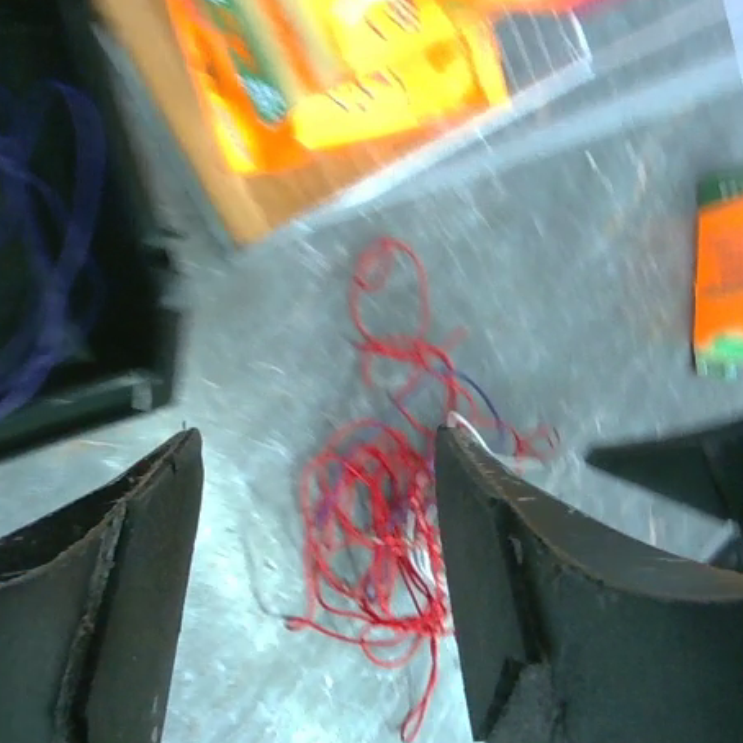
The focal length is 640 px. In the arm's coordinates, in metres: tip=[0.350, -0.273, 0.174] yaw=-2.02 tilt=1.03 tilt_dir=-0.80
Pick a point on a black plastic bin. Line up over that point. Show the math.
Black plastic bin: pixel (12, 27)
Going straight down, the gripper lands at: (142, 430)
Gap right in the picture ~ -0.059 m
Gap up in the picture ~ 0.164 m
Picture right, in the arm's axes = (cos(yaw), sin(yaw)) = (cos(-2.02), sin(-2.02)) = (-0.434, -0.901)
Picture up, in the arm's axes = (-sin(yaw), cos(yaw)) = (0.901, -0.434)
Move = gap right * picture right + gap up * picture up = -0.059 * (-0.434, -0.901) + 0.164 * (0.901, -0.434) = (0.173, -0.018) m
Target = tip + move = (0.350, -0.273) + (0.173, -0.018) = (0.523, -0.291) m
Distance to move = sqrt(0.173**2 + (-0.018)**2) = 0.174 m
Lined up already (within 0.02 m)? 0.174 >= 0.02, so no
